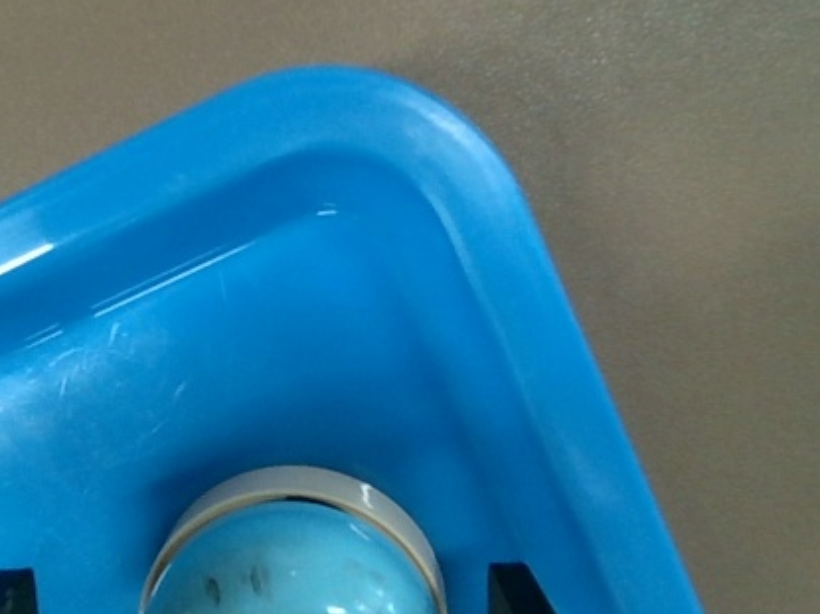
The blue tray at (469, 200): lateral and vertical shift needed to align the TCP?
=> right by 3.6 centimeters / up by 8.0 centimeters
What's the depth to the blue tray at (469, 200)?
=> 12.4 centimeters
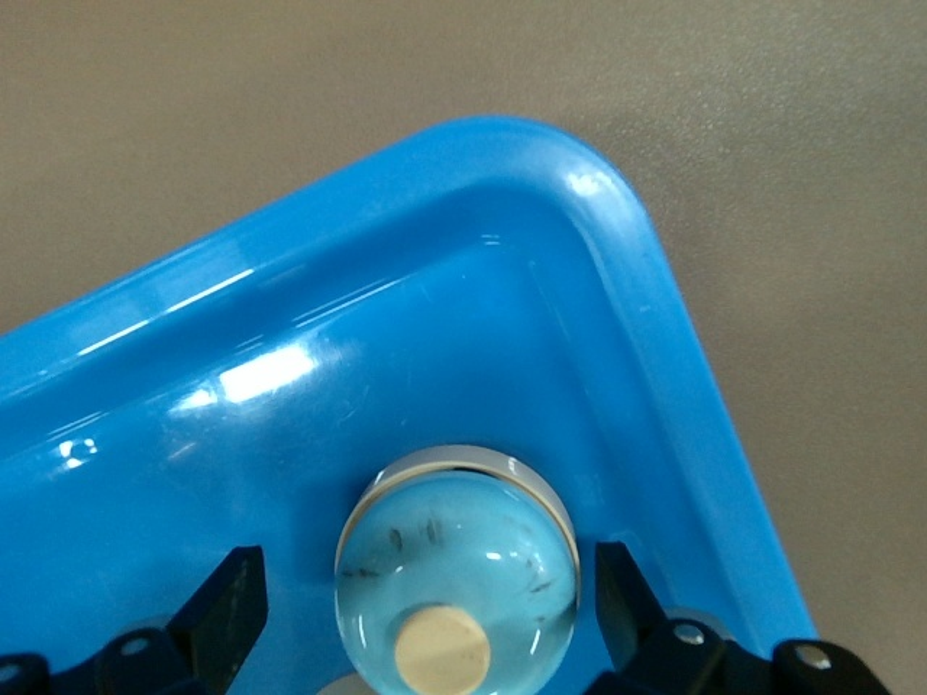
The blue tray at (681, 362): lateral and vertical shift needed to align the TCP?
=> right by 5.4 centimeters / up by 6.2 centimeters
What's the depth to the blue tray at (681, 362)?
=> 11.5 centimeters
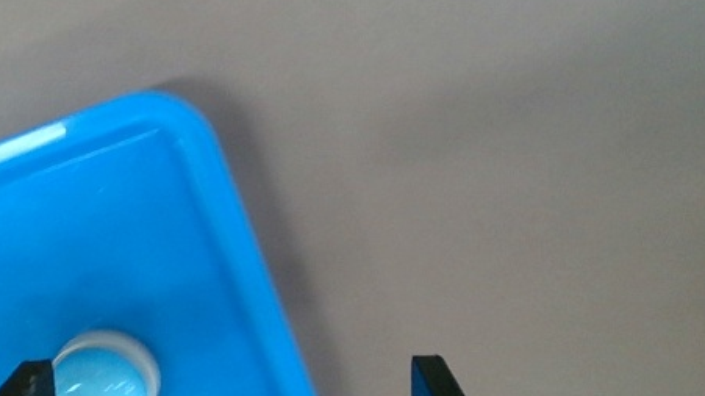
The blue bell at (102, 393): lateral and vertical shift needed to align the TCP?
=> left by 7.9 centimeters / down by 9.0 centimeters
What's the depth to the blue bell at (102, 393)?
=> 32.4 centimeters
